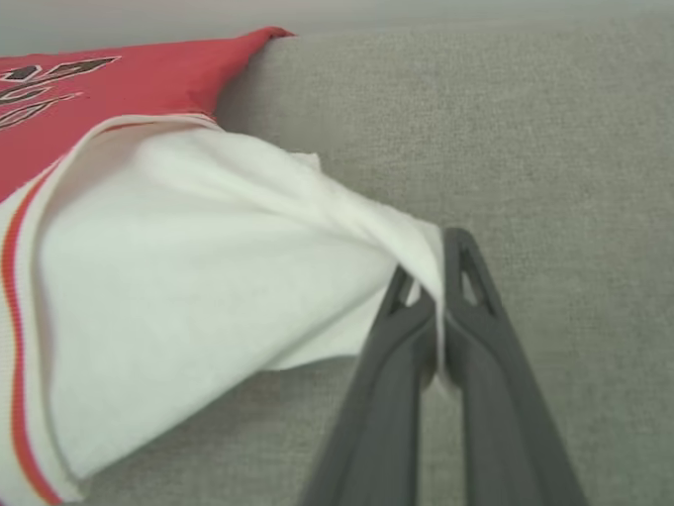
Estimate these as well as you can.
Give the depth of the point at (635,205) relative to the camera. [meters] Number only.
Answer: 0.183
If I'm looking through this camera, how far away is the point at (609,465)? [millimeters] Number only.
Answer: 151
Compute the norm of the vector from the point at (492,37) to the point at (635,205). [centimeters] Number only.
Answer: 12.8
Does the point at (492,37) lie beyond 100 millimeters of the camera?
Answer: yes
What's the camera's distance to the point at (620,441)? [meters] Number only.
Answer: 0.152
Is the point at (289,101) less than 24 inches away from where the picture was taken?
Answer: yes
